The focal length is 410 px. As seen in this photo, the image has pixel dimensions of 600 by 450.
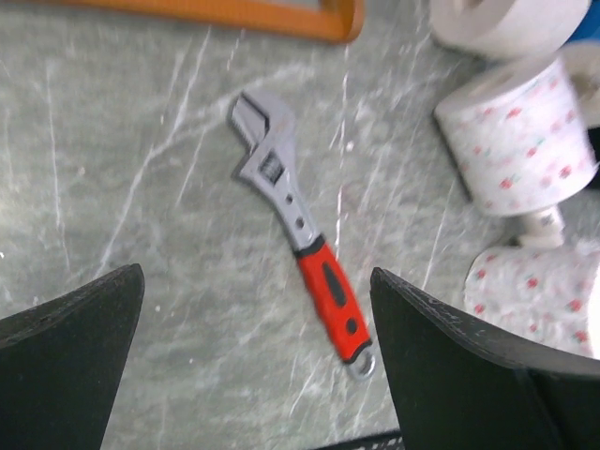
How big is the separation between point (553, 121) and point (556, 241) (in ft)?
0.563

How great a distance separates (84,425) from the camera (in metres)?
0.100

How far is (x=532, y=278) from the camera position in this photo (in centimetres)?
39.7

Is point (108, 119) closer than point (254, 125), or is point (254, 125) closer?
point (108, 119)

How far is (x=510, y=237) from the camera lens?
501 millimetres

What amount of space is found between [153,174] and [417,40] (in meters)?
0.304

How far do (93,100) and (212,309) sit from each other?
158 mm

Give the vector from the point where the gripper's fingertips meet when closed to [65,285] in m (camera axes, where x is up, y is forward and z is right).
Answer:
(-0.018, 0.083, -0.124)

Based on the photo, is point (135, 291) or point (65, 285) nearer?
point (135, 291)

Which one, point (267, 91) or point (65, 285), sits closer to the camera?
point (65, 285)

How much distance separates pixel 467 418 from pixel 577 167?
0.376 metres

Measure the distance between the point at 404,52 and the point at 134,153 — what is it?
28.3 cm

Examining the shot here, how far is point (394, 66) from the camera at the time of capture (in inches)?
15.52

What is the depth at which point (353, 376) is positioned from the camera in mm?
349

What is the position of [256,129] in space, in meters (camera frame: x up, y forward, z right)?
(0.068, 0.290, -0.032)

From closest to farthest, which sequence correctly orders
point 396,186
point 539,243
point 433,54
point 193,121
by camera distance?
point 193,121, point 396,186, point 433,54, point 539,243

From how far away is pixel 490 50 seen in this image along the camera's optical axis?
1.328ft

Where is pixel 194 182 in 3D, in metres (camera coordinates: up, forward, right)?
(0.030, 0.279, -0.074)

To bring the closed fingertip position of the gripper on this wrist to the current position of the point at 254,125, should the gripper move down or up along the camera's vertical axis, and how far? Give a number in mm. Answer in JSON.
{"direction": "up", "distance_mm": 90}

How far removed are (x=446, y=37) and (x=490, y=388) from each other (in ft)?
1.372

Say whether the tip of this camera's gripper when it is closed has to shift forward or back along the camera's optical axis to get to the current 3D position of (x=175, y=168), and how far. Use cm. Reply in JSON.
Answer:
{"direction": "forward", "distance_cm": 12.3}

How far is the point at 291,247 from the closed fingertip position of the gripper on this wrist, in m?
0.174

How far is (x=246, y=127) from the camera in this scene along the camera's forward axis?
286mm

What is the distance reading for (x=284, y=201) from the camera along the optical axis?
0.308 metres

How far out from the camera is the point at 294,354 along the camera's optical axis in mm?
323

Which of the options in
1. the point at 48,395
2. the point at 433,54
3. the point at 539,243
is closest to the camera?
the point at 48,395

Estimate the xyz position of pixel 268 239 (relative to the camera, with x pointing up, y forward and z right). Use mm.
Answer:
(-11, 311, -25)
